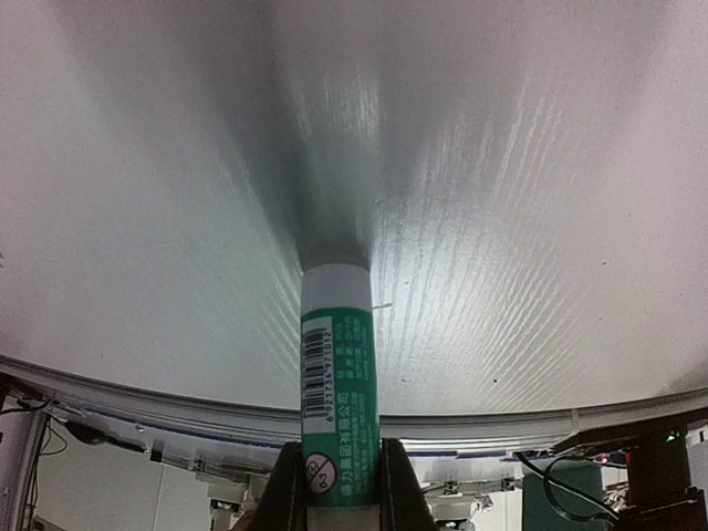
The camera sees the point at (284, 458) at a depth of 8.2 cm.
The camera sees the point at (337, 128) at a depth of 6.8 cm.
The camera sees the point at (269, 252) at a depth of 10.2 cm.
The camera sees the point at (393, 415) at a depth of 25.0 cm.
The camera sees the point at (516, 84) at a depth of 5.6 cm.
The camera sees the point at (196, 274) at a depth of 11.4 cm.
